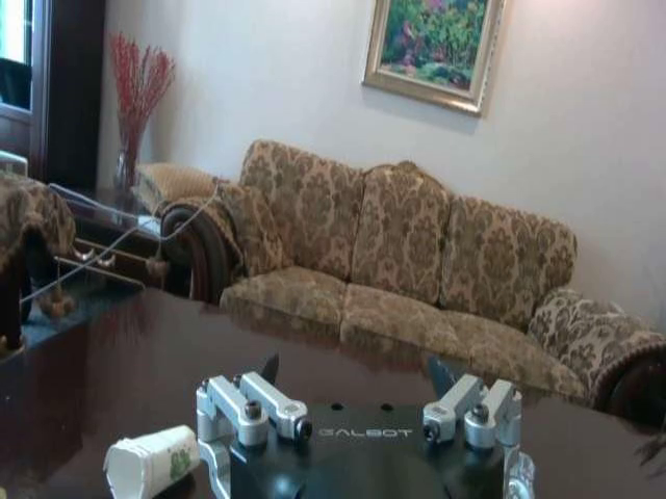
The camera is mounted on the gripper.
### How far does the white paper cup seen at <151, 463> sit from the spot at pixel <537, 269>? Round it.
7 ft

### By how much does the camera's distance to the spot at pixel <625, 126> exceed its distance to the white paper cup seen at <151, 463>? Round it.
6 ft

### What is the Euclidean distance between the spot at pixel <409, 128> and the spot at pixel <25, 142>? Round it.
8 ft

